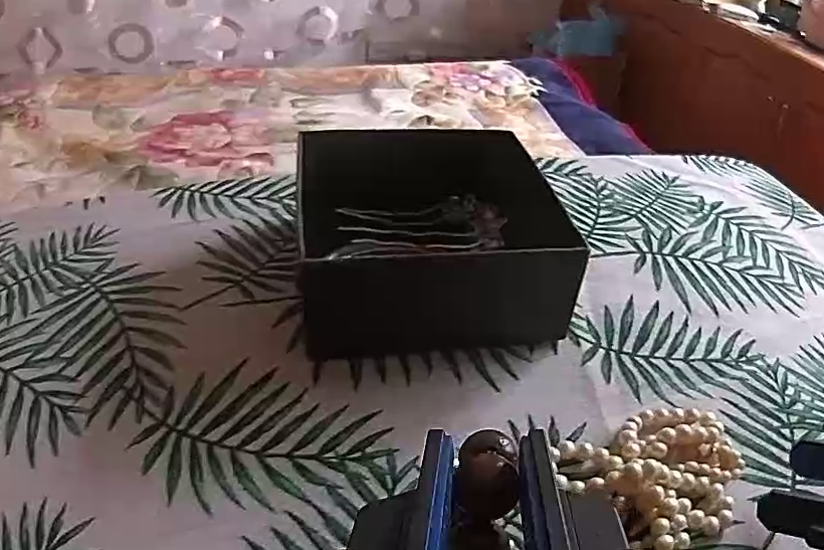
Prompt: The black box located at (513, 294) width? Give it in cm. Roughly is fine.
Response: 14 centimetres

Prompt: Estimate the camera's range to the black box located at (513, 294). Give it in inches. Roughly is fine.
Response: 11 inches

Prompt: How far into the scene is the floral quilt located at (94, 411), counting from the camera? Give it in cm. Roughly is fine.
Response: 23 centimetres

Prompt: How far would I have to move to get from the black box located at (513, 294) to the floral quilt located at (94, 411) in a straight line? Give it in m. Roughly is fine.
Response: 0.20 metres

